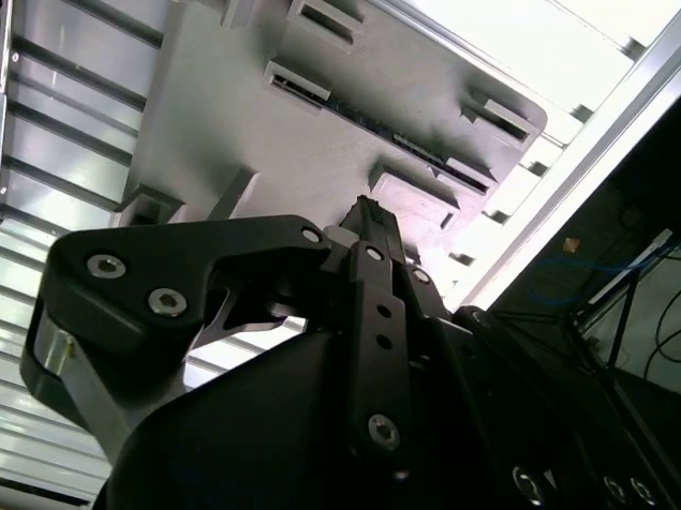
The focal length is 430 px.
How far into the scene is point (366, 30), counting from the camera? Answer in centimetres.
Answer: around 22.6 cm
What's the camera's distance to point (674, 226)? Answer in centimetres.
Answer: around 102.6 cm
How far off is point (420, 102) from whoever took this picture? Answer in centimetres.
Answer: around 24.5 cm
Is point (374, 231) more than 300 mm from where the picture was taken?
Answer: nope
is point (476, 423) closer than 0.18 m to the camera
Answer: yep
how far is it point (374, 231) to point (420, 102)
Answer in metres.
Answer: around 0.129 m
